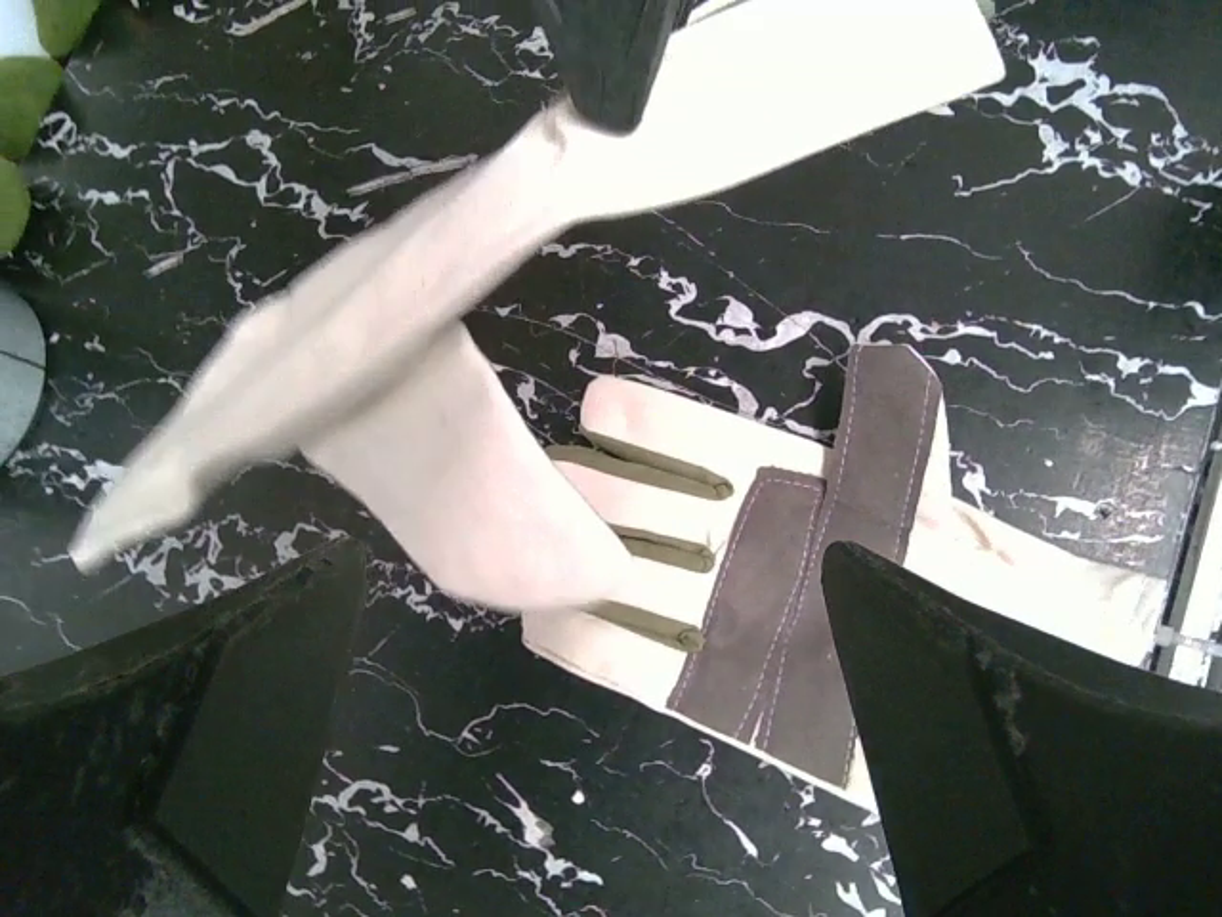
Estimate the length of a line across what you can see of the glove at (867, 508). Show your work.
Actual size ~ 17.5 cm
Opposite edges: (756, 754), (930, 371)
Apparent size = sqrt((930 - 756)**2 + (754 - 371)**2) = 421 px
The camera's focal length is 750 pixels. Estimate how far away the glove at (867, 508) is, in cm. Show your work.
Distance = focal length * actual size / apparent size = 750 * 17.5 / 421 = 31.2 cm
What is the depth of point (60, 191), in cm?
49.0
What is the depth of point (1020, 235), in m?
0.34
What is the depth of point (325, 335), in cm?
16.0
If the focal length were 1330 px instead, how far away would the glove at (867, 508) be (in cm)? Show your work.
Distance = focal length * actual size / apparent size = 1330 * 17.5 / 421 = 55.3 cm
